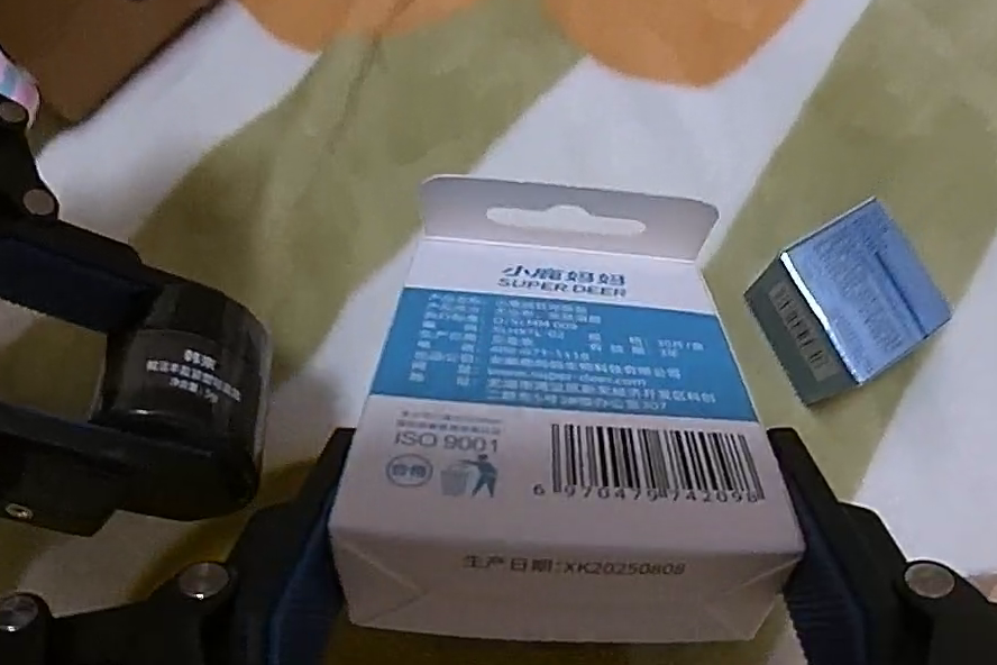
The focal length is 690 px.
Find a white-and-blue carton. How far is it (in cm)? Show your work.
Position in the image: (555, 400)
Edge pixels: (368, 398), (767, 436)
Span in pixels = sqrt((767 - 368)**2 + (436 - 398)**2) = 401 px
Physical span ~ 6.0 cm
Depth = focal length * physical span / span in pixels = 690 * 6.0 / 401 = 10.3 cm
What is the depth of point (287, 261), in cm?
17.3
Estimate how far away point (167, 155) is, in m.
0.19
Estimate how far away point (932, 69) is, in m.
0.19
